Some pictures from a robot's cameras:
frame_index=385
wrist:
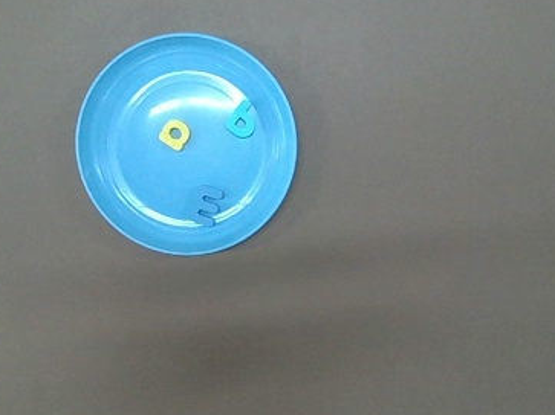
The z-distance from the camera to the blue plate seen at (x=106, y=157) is 53.5 centimeters.
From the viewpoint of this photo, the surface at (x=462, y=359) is 58.5 centimeters away.
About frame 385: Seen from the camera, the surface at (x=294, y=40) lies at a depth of 54.3 centimeters.
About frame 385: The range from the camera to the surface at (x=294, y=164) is 53.2 centimeters.
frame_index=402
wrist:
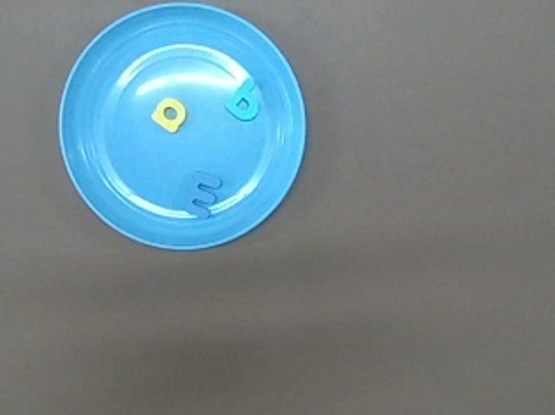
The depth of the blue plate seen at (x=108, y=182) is 55.7 centimeters.
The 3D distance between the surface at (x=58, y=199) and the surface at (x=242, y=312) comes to 18.3 centimeters.
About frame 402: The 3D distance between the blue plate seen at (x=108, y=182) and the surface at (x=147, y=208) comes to 3.9 centimeters.
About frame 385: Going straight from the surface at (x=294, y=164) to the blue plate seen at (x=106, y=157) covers 17.1 centimeters.
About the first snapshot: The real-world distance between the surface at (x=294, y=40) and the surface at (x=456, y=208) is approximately 21.8 centimeters.
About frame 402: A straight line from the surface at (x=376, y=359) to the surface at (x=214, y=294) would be 15.3 centimeters long.
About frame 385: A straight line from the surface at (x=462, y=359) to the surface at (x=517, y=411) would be 7.9 centimeters long.
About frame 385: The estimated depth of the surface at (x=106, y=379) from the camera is 57.3 centimeters.
